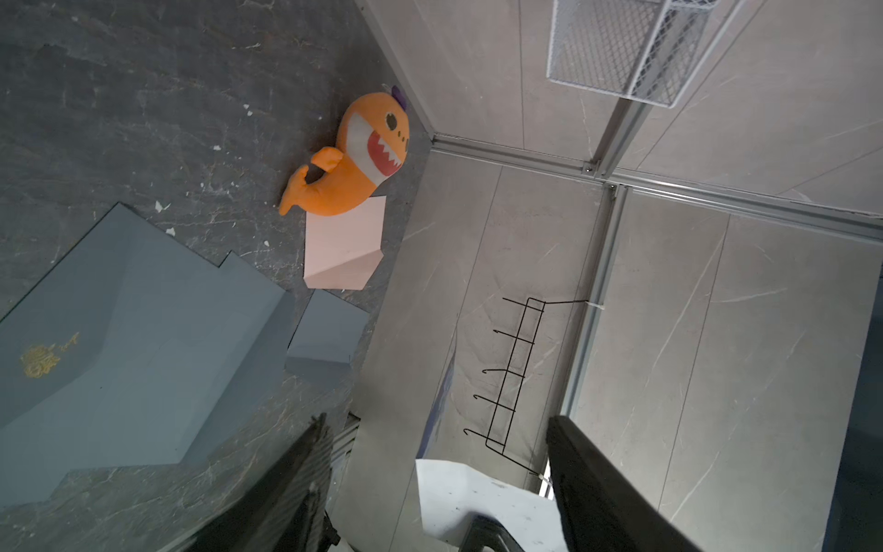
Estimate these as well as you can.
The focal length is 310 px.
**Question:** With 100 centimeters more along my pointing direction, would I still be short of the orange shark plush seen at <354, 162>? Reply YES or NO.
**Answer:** NO

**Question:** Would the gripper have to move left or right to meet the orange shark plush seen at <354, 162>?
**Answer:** left

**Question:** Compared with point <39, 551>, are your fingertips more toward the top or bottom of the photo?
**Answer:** top

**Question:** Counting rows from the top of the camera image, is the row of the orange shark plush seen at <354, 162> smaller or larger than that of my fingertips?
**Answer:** smaller

